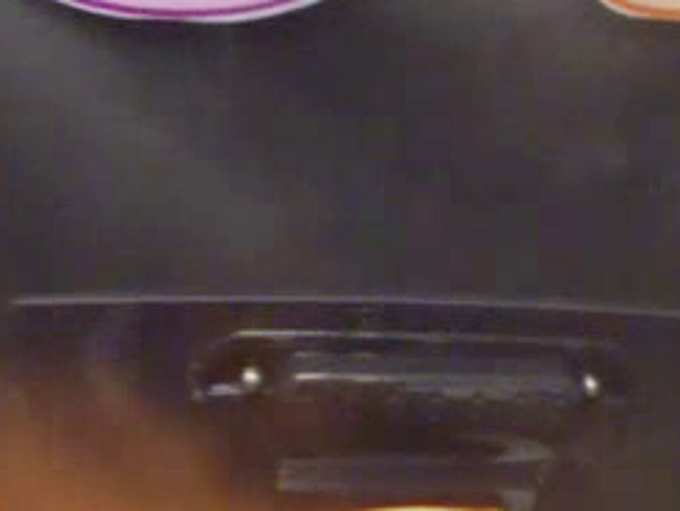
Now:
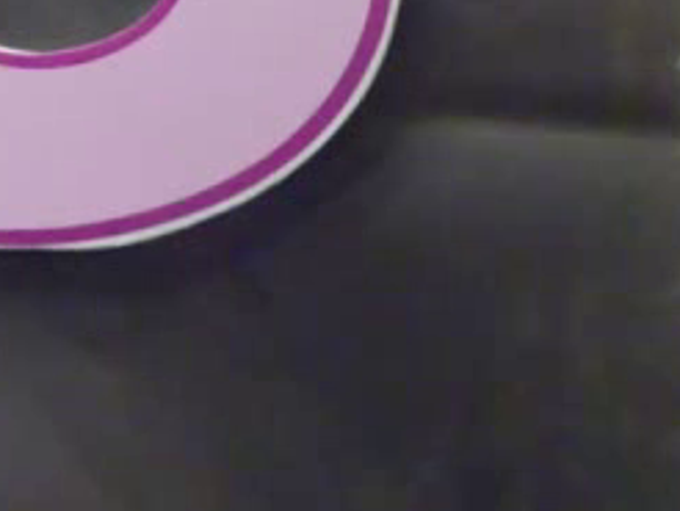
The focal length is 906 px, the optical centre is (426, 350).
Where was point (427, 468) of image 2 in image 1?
[388, 152]
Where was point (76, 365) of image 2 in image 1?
[196, 89]
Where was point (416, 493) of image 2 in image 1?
[381, 166]
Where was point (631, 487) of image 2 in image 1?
[498, 172]
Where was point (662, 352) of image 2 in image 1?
[521, 101]
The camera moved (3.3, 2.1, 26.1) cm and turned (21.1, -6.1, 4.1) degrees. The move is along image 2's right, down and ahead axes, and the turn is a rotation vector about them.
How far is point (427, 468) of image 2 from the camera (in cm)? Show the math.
In image 1: (388, 152)
Lens distortion: too large to triangulate
Depth ≈ 30.3 cm
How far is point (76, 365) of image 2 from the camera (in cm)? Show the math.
In image 1: (196, 89)
Lens distortion: too large to triangulate
Depth ≈ 29.7 cm
